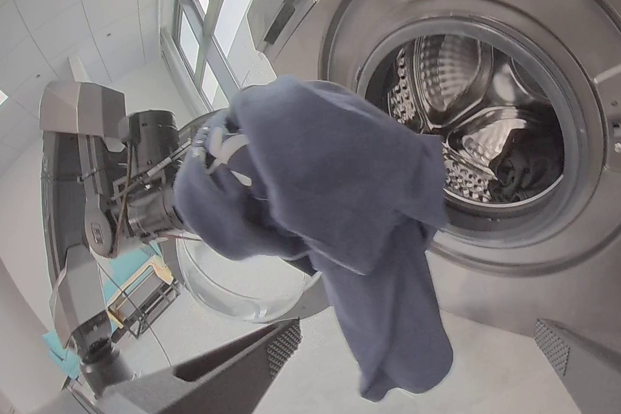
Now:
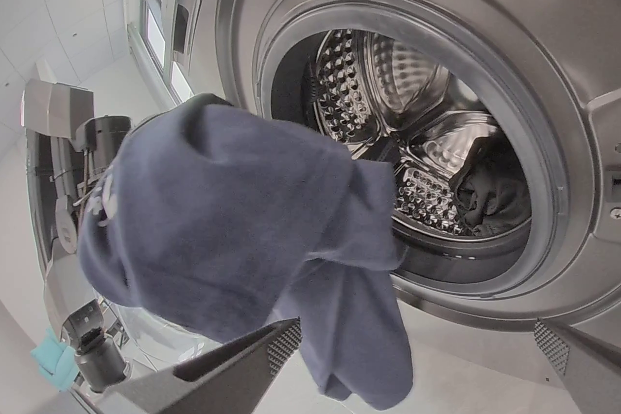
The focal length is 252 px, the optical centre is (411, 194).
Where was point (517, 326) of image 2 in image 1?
[552, 270]
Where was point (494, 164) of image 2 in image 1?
[527, 148]
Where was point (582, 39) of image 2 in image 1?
[588, 44]
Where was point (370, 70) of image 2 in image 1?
[417, 74]
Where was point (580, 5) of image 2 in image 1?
[587, 27]
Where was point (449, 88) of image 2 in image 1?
[487, 90]
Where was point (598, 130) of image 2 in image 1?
[601, 94]
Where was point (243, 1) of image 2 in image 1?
[358, 6]
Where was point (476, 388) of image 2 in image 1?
[508, 356]
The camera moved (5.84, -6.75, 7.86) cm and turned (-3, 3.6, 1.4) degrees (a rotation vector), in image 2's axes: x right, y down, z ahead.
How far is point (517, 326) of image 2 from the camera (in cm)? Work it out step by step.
Same point in image 1: (552, 270)
Lens distortion: too large to triangulate
Estimated depth ≈ 25.9 cm
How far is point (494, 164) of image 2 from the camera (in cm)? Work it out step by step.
Same point in image 1: (527, 148)
Lens distortion: too large to triangulate
Estimated depth ≈ 35.9 cm
